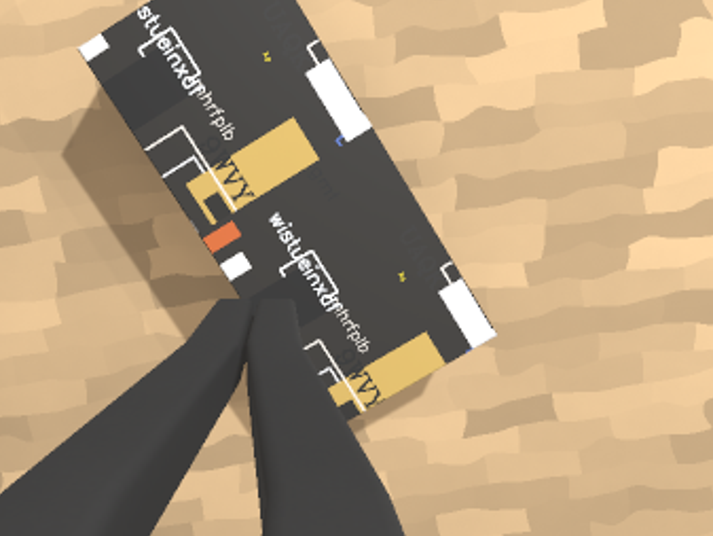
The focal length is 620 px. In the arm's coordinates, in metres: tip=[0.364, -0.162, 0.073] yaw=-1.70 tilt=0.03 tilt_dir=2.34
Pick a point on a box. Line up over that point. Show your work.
Box: at (286, 176)
Where the gripper would land: (287, 216)
Gap right in the image ≈ 0.000 m
Gap up in the image ≈ 0.018 m
Image right, in the arm's axes = (cos(yaw), sin(yaw)) = (cos(-1.70), sin(-1.70)) = (-0.129, -0.992)
Image up, in the arm's axes = (-sin(yaw), cos(yaw)) = (0.992, -0.129)
Move = gap right · image right + gap up · image up = 0.000 · (-0.129, -0.992) + 0.018 · (0.992, -0.129) = (0.018, -0.002) m
Target = tip + move = (0.364, -0.162) + (0.018, -0.002) = (0.382, -0.164) m
Length of the move = √(0.018² + (-0.002)²) = 0.018 m
Lined up already (within 0.02 m)? 0.018 < 0.02, so yes
